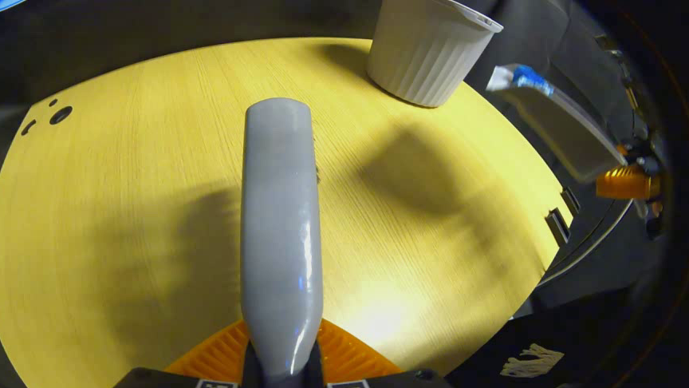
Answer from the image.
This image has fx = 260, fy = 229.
Quick one: depth of the spot at pixel [443, 53]? [inches]
Answer:
about 12.4 inches
Quick one: depth of the broom at [280, 230]? [inches]
Answer:
about 4.3 inches
Quick one: depth of the spot at pixel [194, 148]? [inches]
Answer:
about 10.5 inches
